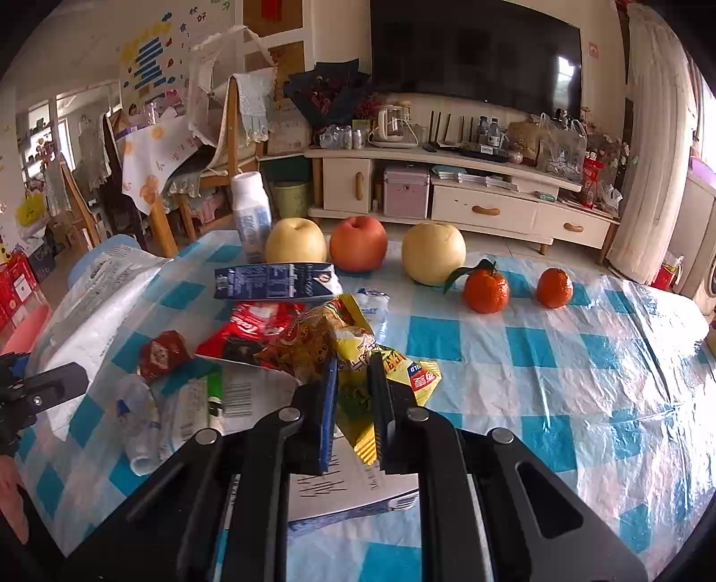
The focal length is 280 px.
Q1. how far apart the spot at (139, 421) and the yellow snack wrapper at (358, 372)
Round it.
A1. approximately 20 centimetres

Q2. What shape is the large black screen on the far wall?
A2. It is a flat, wide rectangle.

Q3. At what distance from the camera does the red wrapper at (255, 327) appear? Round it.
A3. approximately 24 centimetres

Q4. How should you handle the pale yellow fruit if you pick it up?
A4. I should grip it gently but securely around its sides so it doesn't bruise or roll away.

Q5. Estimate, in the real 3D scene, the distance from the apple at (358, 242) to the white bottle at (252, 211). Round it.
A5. approximately 14 centimetres

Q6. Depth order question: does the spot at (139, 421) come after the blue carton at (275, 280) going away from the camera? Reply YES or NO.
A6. NO

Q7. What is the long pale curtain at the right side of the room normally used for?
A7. It is normally drawn across a window or doorway to block light and give privacy.

